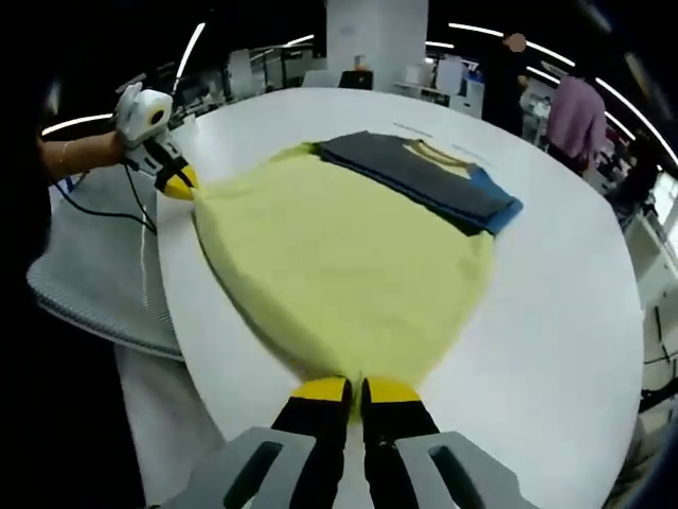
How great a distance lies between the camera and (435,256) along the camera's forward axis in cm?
19.9

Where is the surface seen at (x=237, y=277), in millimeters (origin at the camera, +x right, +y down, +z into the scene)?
(-99, 3, 179)

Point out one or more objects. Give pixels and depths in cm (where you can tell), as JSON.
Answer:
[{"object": "dark blue folded shirt", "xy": [418, 181], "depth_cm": 27.4}, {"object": "chair", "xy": [90, 276]}]

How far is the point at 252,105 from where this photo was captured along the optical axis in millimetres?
879

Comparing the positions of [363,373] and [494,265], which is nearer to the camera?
[363,373]

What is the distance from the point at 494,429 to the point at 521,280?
15.0 centimetres

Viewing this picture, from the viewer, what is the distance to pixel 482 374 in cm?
13.3

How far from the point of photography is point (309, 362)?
0.135m

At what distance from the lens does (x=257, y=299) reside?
6.47 inches

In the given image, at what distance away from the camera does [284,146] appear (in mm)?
379

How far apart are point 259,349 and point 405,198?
0.734 ft

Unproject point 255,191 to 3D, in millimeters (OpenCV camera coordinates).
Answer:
(-129, -111, 270)

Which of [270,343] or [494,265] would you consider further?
[494,265]

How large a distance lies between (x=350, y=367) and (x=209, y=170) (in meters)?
0.439

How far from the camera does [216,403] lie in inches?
4.75

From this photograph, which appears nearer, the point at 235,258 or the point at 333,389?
the point at 333,389

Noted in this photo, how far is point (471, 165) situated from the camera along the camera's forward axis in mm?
323

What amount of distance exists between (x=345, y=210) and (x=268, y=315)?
0.141 m
